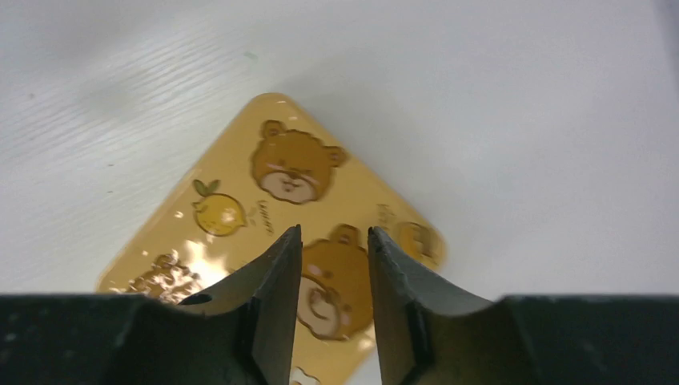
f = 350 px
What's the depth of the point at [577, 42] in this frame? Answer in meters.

Roughly 0.338 m

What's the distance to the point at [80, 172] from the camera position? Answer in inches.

Roughly 10.3 in

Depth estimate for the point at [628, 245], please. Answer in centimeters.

Roughly 37.4 cm

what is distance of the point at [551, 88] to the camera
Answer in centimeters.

Roughly 33.7 cm

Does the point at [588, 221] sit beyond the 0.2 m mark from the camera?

Yes

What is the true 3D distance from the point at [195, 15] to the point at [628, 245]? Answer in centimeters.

Roughly 48.2 cm

